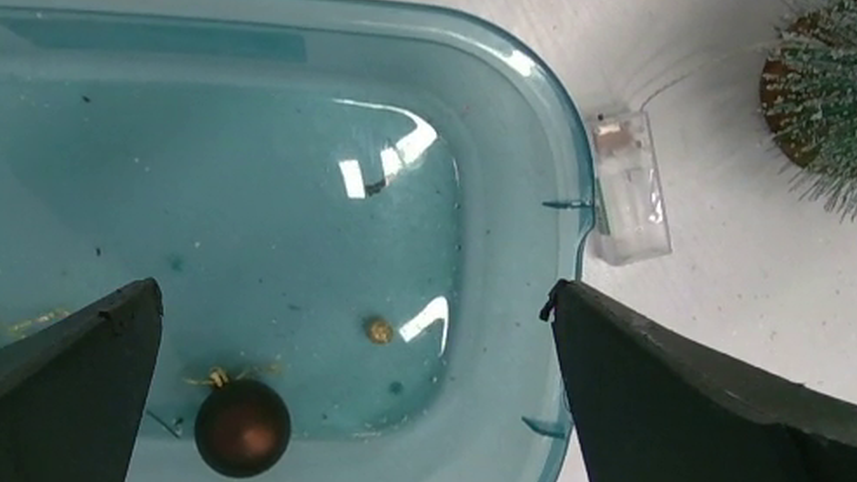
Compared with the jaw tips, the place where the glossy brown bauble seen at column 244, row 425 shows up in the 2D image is lower.
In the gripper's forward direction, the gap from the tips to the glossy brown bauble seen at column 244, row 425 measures 5 cm.
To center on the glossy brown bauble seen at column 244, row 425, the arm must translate left.
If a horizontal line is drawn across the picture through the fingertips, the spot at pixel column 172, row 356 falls below it.
